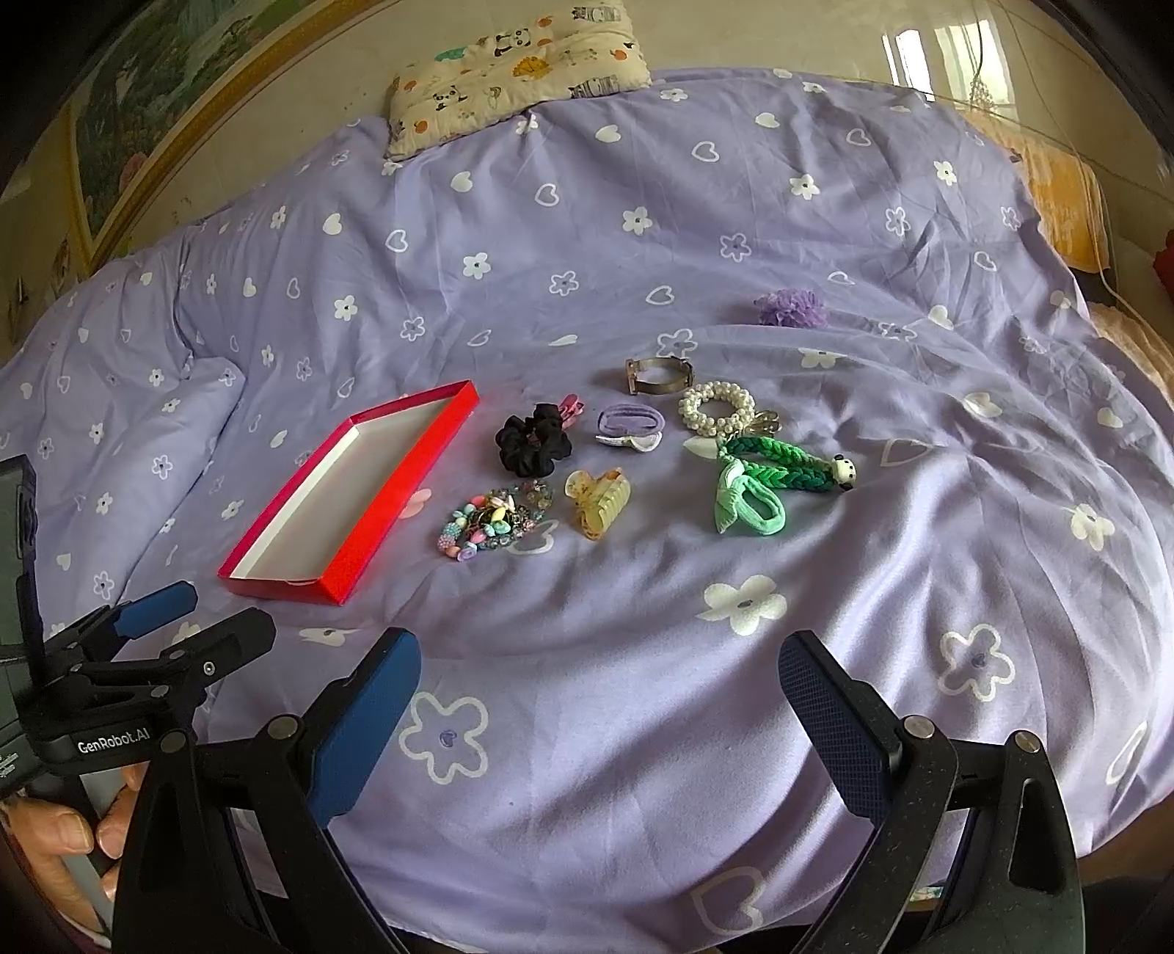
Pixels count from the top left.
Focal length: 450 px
- If the robot grabbed at the view's centre and missed the red box at (315, 538), on which side of the red box at (315, 538) did that attempt land, right or left?
= right
- Facing the camera, which way do I nudge the black scrunchie at (540, 435) so it gets nearer the purple pom at (789, 306), my left or right?
= left
- Would the test x > width / 2 evaluate to true for the purple pom at (789, 306)?
= yes
- If columns are counted from the image's left edge, is the jewelry at (727, 392)'s column number minus the black scrunchie at (540, 435)'s positive or negative?
= positive
